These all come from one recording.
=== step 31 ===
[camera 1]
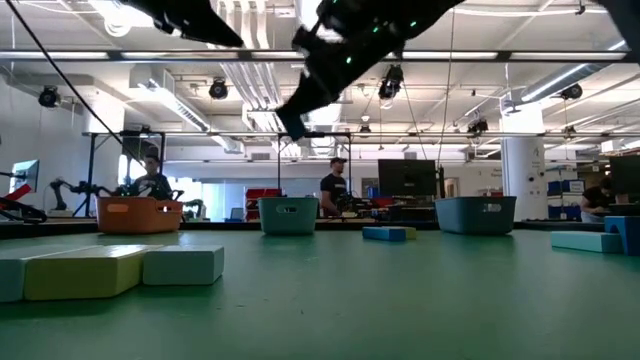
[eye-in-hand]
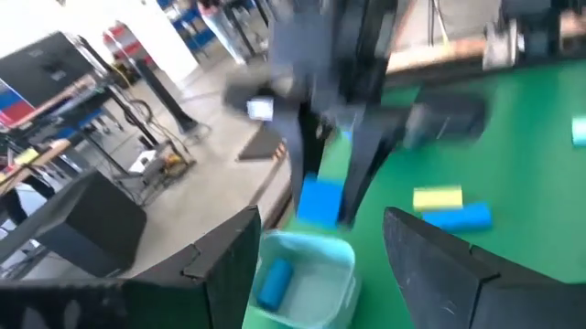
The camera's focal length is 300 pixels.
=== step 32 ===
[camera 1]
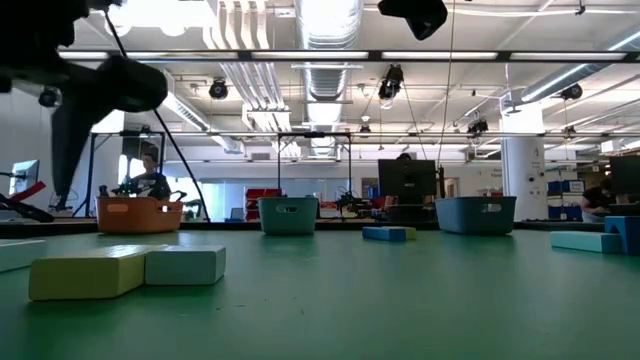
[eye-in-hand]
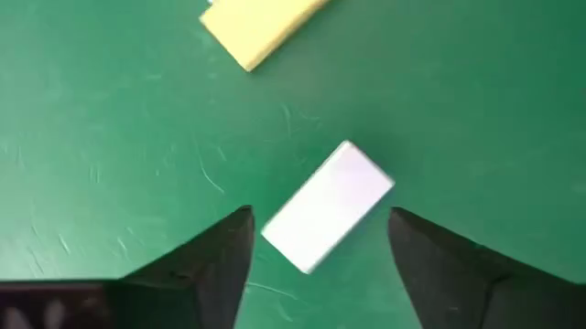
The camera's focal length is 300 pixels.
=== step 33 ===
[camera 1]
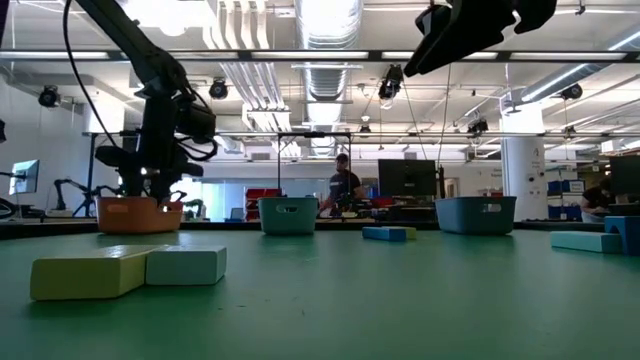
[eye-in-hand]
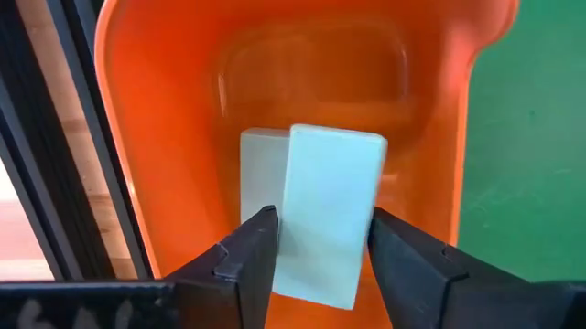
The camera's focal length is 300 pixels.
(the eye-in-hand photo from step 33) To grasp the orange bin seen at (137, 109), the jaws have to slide left.
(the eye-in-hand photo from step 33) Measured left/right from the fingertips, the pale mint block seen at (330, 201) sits 1 mm to the right.
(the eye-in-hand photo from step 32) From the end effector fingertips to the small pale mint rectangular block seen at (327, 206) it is 27 mm.
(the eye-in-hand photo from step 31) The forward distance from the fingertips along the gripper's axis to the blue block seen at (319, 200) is 93 mm.
